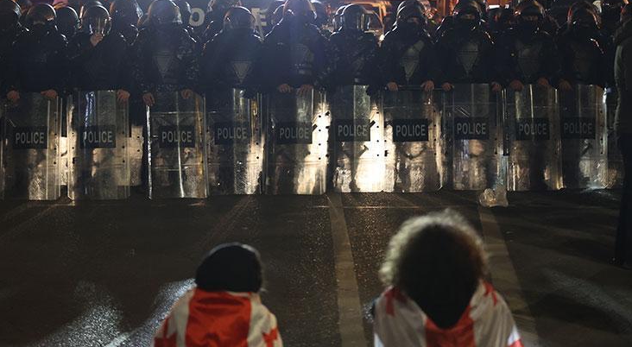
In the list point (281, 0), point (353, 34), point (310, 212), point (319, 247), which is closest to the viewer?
point (319, 247)

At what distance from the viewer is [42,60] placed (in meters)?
10.3

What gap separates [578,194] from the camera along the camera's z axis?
986 cm

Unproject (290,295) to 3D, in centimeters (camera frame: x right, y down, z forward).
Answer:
(-19, 92, 623)

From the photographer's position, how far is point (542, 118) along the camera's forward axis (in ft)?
33.3

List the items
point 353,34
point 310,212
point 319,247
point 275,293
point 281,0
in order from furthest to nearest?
point 281,0 → point 353,34 → point 310,212 → point 319,247 → point 275,293

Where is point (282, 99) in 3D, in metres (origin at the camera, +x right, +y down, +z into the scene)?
(-0.40, -0.90, 10.09)

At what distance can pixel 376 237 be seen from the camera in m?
7.83

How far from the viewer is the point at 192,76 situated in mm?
10081

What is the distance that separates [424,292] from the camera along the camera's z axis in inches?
113

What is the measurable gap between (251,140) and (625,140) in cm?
475

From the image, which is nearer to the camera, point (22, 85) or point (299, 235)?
point (299, 235)

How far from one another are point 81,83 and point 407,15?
4211 millimetres

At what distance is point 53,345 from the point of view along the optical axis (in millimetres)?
5375

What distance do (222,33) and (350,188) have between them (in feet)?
8.52

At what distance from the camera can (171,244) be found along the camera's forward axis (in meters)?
7.83

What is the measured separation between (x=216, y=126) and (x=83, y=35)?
7.47 ft

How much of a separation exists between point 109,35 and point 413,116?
394 centimetres

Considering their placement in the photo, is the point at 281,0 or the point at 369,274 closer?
the point at 369,274

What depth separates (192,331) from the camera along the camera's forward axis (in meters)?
3.26

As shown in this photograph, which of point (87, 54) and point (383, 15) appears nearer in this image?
point (87, 54)

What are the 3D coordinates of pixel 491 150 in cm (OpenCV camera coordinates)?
(215, -28, 1009)

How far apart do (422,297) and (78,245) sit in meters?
5.61
